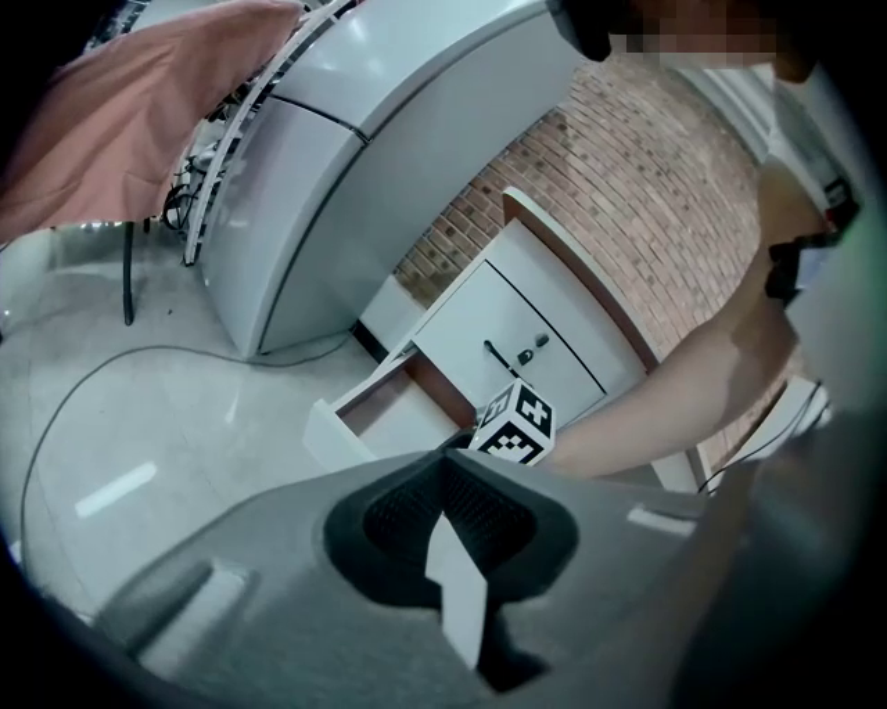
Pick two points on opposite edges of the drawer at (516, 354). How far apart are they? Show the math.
Actual span ≈ 19.3 cm
Endpoints: (468, 400), (549, 324)
Span in pixels = sqrt((549 - 468)^2 + (400 - 324)^2) = 111 px
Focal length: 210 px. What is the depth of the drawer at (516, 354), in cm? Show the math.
Distance from the camera = focal length * actual span / span in pixels = 210 * 19.3 / 111 = 36.5 cm
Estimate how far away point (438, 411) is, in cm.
54.4
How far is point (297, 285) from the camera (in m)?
0.49
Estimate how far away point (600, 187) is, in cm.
61.0
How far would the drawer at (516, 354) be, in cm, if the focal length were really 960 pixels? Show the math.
Distance from the camera = focal length * actual span / span in pixels = 960 * 19.3 / 111 = 166.9 cm
